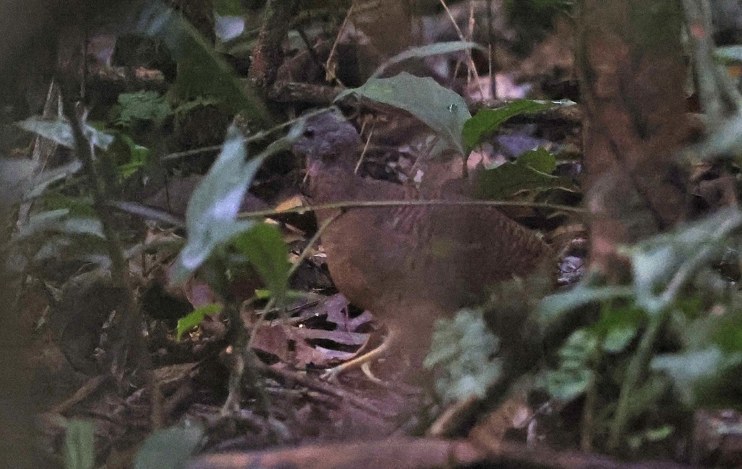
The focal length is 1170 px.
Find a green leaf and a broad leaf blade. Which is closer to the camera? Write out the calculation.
Green leaf: pixel (221, 200), depth ≈ 85.7 cm
Broad leaf blade: pixel (420, 103), depth ≈ 120.6 cm
Comparison: 85.7 < 120.6
Closer: green leaf
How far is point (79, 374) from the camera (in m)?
1.18
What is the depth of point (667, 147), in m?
0.97
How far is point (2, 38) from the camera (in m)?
0.87
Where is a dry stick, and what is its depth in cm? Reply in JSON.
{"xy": [407, 203], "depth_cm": 107.4}
